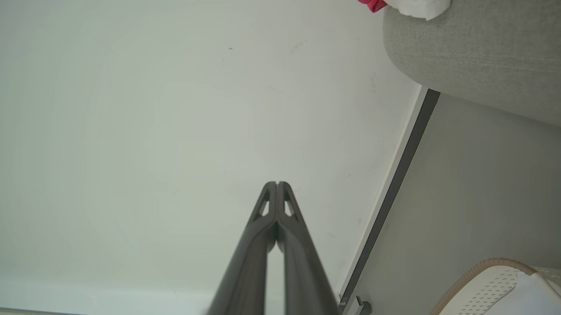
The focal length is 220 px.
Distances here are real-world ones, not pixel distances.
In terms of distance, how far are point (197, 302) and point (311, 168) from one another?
897mm

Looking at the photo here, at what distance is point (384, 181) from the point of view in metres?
0.746

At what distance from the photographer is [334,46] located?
537mm

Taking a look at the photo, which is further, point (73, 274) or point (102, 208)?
point (73, 274)

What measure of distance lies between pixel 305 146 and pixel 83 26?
2.108 ft

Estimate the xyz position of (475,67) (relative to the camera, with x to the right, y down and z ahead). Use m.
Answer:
(0.185, -0.100, 0.191)

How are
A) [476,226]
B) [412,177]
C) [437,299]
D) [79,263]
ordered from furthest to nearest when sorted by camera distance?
[79,263], [412,177], [437,299], [476,226]

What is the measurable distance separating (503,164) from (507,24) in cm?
43.1

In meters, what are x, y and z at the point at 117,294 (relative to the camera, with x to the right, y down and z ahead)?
(-0.766, 0.574, 0.976)

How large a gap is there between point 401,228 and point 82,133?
3.490 feet

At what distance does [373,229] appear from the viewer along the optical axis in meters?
0.849

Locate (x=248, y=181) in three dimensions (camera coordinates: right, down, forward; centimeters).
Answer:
(-10.3, 2.6, 72.2)

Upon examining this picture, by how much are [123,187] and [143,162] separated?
5.07 inches

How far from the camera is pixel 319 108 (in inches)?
24.12

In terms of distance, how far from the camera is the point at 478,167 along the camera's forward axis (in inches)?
19.15

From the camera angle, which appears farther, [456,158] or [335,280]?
[335,280]

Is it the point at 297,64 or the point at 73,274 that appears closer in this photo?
the point at 297,64

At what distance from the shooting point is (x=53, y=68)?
1.709 ft

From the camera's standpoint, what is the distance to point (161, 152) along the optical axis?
0.654m

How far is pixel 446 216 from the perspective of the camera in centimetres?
56.5

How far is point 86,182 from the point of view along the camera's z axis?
26.98 inches

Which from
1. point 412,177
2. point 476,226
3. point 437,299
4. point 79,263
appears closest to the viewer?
point 476,226

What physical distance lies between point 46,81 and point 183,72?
1.223ft
